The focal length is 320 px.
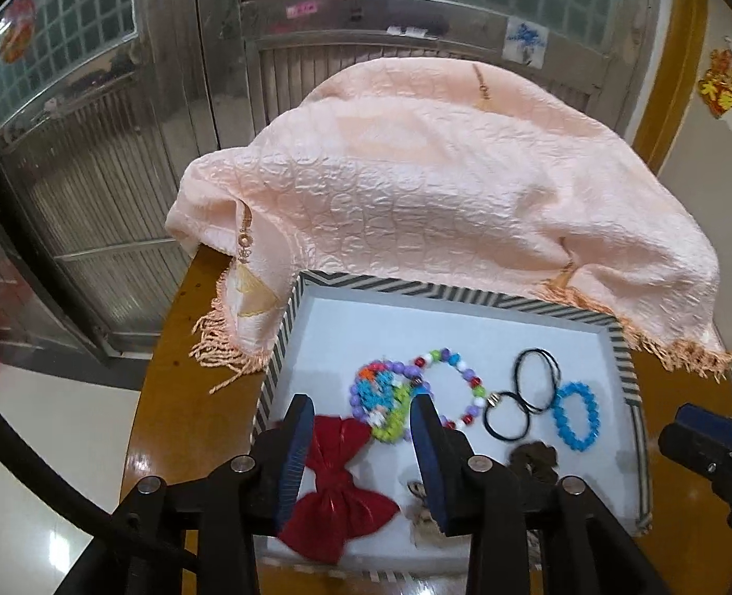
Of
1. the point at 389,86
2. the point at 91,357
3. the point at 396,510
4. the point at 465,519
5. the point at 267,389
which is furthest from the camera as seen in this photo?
the point at 91,357

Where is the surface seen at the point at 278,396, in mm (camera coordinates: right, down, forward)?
(-67, 74, 228)

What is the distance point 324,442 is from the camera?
205 millimetres

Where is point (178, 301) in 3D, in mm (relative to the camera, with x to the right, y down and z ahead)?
(-201, 1, 303)

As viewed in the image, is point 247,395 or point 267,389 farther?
point 247,395

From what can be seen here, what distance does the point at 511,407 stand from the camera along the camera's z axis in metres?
0.243

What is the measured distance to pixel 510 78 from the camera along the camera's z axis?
35.2 centimetres

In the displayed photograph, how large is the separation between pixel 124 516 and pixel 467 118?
0.437 meters

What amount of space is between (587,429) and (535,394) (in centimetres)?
6.8

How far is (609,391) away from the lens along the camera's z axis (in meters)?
0.251

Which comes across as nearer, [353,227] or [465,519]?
[465,519]

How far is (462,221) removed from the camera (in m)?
0.273

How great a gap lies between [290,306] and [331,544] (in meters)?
0.178

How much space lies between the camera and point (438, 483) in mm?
73

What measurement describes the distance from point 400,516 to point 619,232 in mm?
353

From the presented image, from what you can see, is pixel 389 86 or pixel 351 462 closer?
pixel 351 462

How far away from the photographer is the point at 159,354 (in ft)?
0.860

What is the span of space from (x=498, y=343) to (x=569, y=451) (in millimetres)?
125

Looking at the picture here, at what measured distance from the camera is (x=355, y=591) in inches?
5.99

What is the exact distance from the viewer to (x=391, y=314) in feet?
0.957

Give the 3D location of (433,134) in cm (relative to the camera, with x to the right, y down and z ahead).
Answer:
(7.0, -17.2, 30.0)

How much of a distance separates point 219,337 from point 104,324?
116.7 centimetres

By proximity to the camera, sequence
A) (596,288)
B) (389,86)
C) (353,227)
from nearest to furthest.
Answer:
(353,227) < (596,288) < (389,86)
